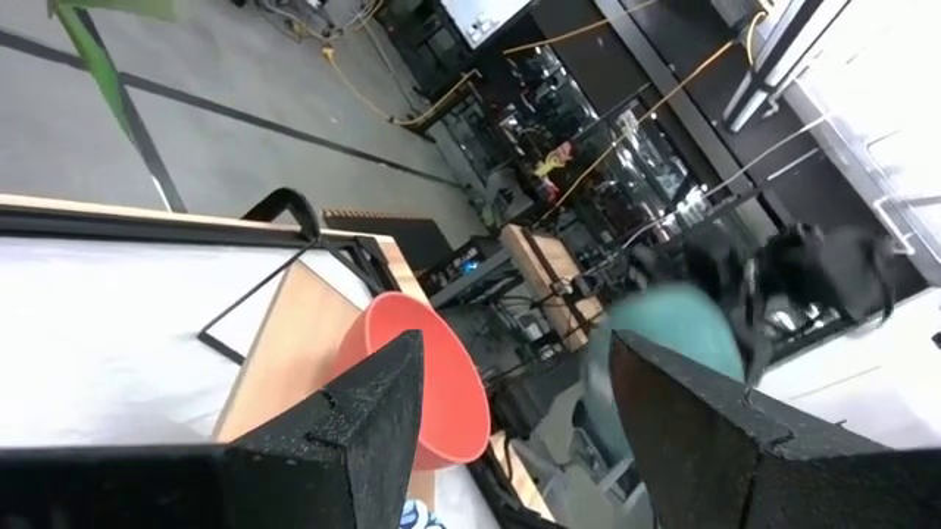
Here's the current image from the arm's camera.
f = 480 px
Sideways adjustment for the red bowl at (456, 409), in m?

0.029 m left, more or less.

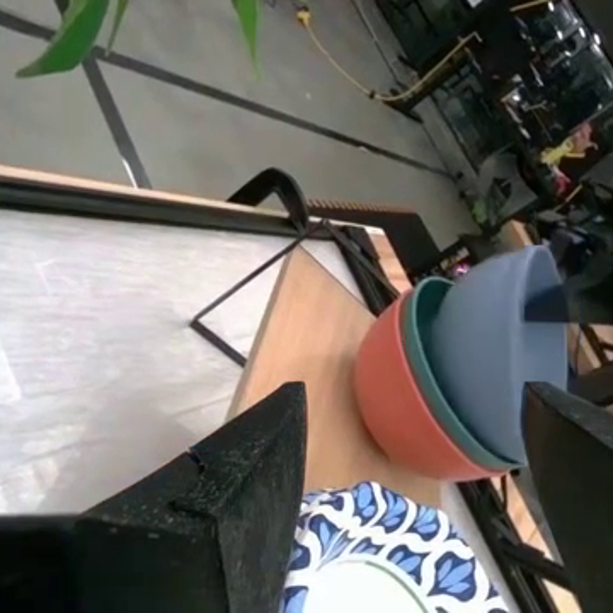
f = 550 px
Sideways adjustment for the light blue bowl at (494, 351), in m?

0.069 m right, more or less.

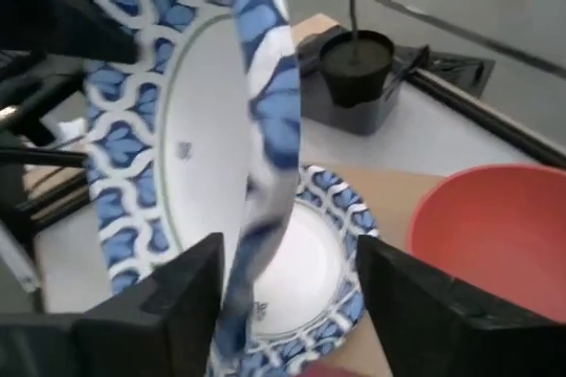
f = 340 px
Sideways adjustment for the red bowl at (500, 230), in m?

0.182 m right, more or less.

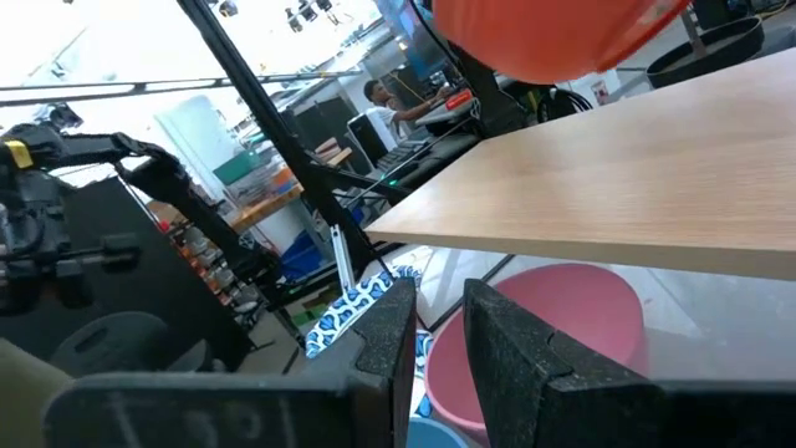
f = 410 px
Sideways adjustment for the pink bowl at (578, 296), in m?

0.123 m right, more or less.

